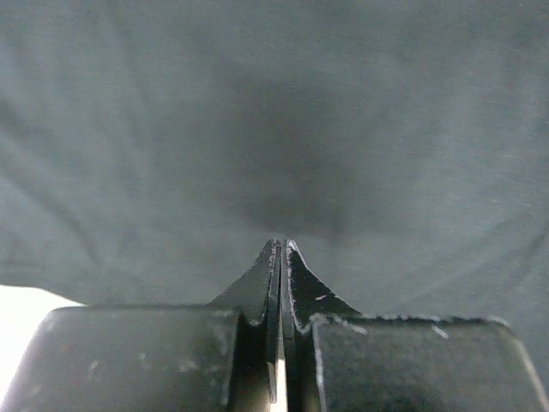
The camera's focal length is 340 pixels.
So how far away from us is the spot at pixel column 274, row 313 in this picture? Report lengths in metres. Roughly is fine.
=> 0.07 m
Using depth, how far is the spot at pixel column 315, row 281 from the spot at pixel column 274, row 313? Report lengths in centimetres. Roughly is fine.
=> 3 cm
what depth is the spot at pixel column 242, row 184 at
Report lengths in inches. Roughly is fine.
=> 6 in
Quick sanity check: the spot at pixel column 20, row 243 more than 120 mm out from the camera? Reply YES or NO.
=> YES
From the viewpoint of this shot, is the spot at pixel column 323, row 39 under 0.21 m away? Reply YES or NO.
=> YES
